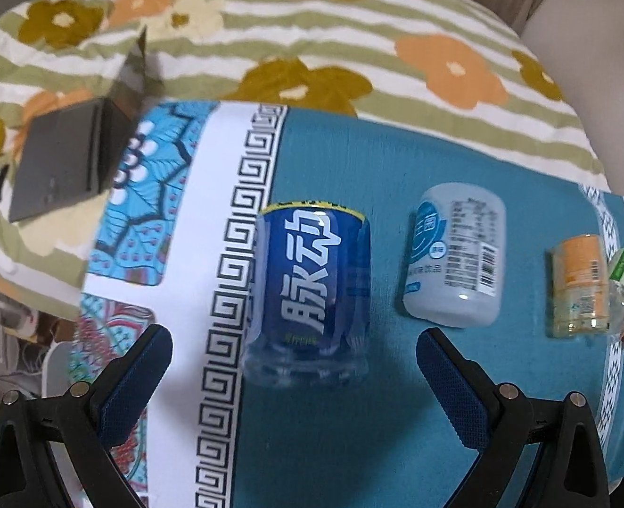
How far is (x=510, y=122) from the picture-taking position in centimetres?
48.4

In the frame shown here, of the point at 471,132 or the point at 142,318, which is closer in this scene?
the point at 142,318

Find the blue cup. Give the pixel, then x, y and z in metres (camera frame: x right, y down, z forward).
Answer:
(312, 296), at (0.000, 0.018, 0.122)

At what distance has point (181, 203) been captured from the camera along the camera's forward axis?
0.19 m

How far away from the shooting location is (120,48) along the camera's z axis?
45.7 cm

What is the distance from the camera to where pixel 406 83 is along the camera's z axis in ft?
1.58

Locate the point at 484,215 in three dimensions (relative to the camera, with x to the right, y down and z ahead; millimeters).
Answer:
(98, -21, 143)

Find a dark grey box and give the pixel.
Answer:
[62, 164]

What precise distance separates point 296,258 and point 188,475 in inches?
6.68

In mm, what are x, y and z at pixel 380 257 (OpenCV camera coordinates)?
(46, 2, 193)

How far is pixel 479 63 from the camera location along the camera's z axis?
52.8 cm

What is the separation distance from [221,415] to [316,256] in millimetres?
122

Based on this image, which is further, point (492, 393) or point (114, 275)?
point (114, 275)

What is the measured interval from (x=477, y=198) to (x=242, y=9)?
2.415ft

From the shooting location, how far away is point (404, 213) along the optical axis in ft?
0.67

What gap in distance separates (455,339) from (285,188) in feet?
0.53

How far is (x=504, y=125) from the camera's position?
1.575 ft

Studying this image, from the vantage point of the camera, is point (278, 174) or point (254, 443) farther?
point (278, 174)

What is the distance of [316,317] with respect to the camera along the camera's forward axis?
0.12 metres
